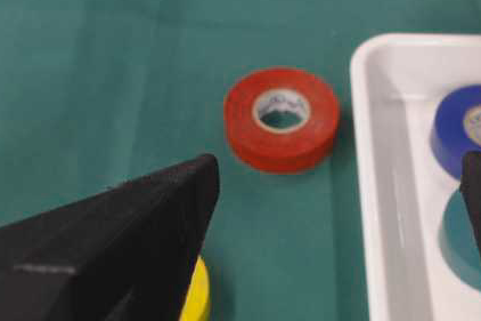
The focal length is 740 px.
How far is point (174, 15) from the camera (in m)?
0.547
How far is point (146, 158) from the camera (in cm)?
47.0
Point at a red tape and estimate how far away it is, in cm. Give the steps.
Location: (268, 149)
Endpoints: (225, 120), (339, 120)
Apparent size = 339 - 225 = 114 px
Physical size ≈ 7.0 cm
Distance = focal length · physical size / apparent size = 740 · 7.0 / 114 = 45.4 cm
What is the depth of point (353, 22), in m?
0.543
